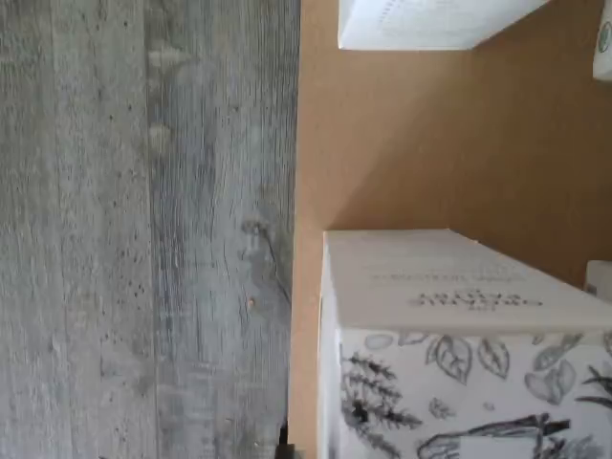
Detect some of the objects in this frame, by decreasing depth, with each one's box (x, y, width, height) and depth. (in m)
brown cardboard sheet: [289, 0, 323, 459]; 0.291 m
white box: [339, 0, 207, 50]; 0.228 m
white box: [317, 230, 295, 229]; 0.114 m

